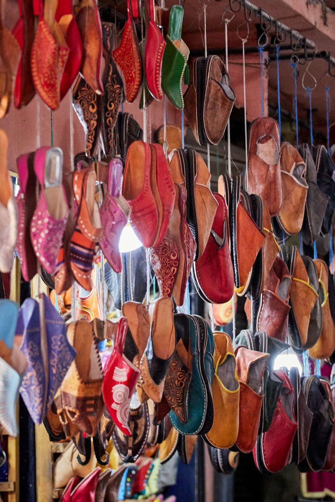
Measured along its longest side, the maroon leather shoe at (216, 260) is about 0.27m.
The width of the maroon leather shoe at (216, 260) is 0.09m.
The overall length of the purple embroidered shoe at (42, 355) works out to 0.25m.
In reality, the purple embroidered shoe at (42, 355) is 0.10m wide.
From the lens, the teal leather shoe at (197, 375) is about 2.22m away.
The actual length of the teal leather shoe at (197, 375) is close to 0.28m.
